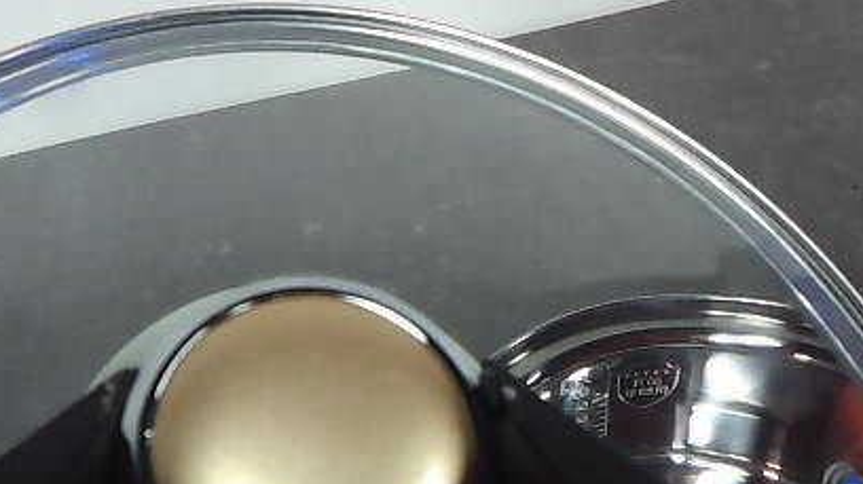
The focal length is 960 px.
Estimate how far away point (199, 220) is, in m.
0.754
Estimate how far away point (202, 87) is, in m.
0.857
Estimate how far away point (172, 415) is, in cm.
10.4
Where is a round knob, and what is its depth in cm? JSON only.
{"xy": [314, 434], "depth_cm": 10.1}
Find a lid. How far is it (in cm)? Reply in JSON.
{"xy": [218, 354], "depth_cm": 10.7}
